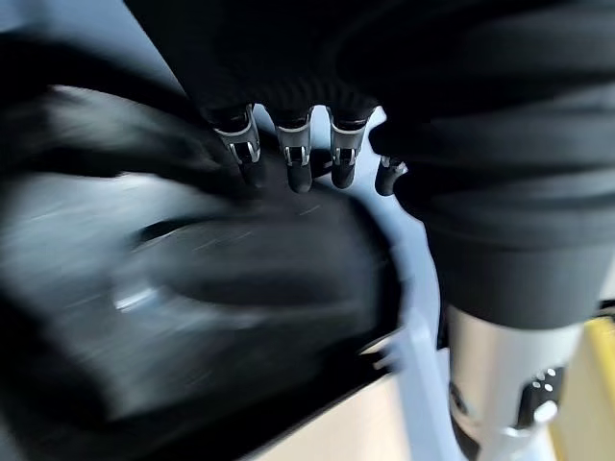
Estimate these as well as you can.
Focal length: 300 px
estimated depth of point [92, 316]: 165 mm
range to point [269, 65]: 69 mm
point [123, 312] depth value: 171 mm
3D distance between point [168, 395] and point [91, 314]: 62 mm
